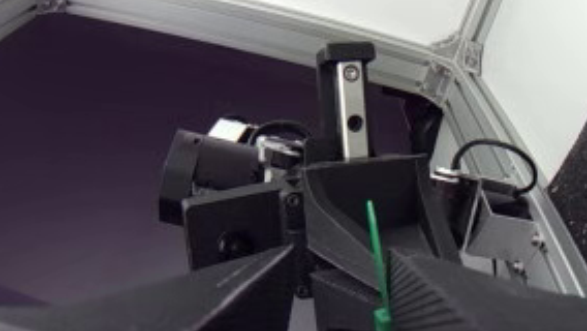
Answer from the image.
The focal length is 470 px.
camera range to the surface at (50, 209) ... 145.7 centimetres.
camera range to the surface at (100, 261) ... 139.9 centimetres.
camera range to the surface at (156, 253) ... 148.6 centimetres.
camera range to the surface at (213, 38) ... 75.1 centimetres.
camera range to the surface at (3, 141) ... 156.3 centimetres.
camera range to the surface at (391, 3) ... 73.4 centimetres.
